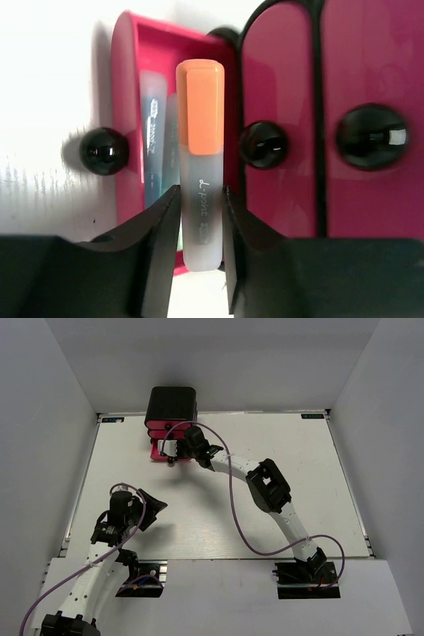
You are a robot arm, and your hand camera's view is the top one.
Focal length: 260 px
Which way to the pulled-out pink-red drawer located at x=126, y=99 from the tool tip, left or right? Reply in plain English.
left
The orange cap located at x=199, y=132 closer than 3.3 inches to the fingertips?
Yes
